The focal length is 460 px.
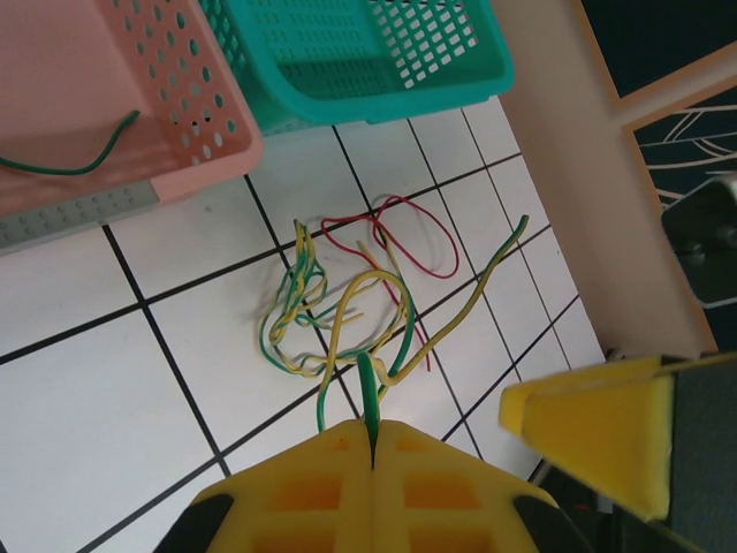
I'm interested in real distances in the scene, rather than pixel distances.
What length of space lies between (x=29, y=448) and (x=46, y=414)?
0.016m

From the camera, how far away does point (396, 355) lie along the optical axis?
0.373 m

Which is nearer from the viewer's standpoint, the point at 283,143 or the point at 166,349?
the point at 166,349

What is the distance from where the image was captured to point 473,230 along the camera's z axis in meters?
0.481

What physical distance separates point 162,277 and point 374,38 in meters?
0.309

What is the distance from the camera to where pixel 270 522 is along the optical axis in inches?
2.32

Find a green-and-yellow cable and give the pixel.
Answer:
[365, 386]

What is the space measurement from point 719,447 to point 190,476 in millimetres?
247

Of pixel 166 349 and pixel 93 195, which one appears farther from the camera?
pixel 166 349

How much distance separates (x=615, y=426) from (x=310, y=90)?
1.117 ft

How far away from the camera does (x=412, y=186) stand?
1.421 ft

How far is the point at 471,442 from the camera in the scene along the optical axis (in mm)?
407

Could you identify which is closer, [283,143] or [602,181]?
[283,143]

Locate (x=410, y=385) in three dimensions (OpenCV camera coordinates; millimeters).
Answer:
(37, 88, 376)

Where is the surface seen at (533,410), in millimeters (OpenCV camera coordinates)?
(48, 38, 130)

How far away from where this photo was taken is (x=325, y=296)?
1.121 ft

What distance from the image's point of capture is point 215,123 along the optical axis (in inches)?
9.80

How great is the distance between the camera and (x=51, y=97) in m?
0.250
